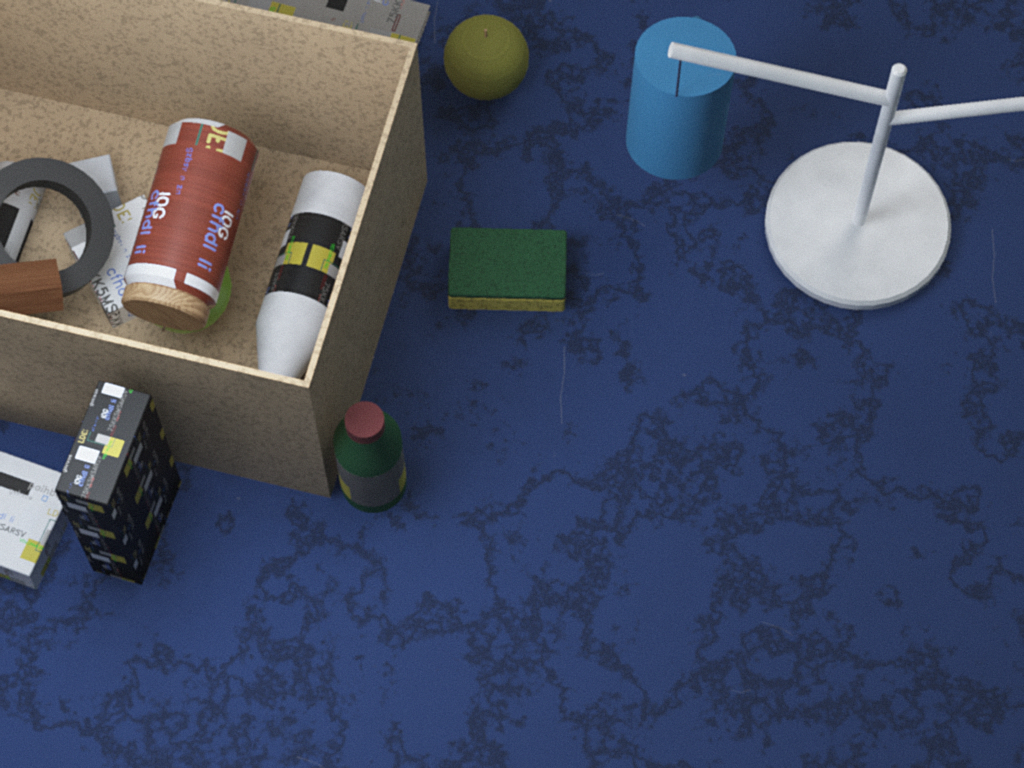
- What's the range from the camera to the surface at <99, 107>? Answer in feet.
- approximately 6.9 feet
- Guess how far the bottle at pixel <370, 458> is from the lens. Answer in feet.
- approximately 6.1 feet
- Distance of the surface at <261, 106> from the lens? Answer in feet.
- approximately 6.7 feet
- Quick check: how far is the surface at <79, 298> from the sponge at pixel <507, 269>? Answer in feet.
- approximately 1.2 feet
- Tell me the distance between the mug at pixel <687, 117> and the bottle at pixel <370, 458>. Answer in feet.
- approximately 1.2 feet
- In this picture, how far from the camera is the sponge at pixel <507, 269>? Answer in feet.
- approximately 6.6 feet
- please estimate depth for the jar at pixel <189, 224>
Answer in feet.
- approximately 6.1 feet
- depth from camera for the mug at pixel <687, 117>
Answer in feet.
- approximately 6.3 feet
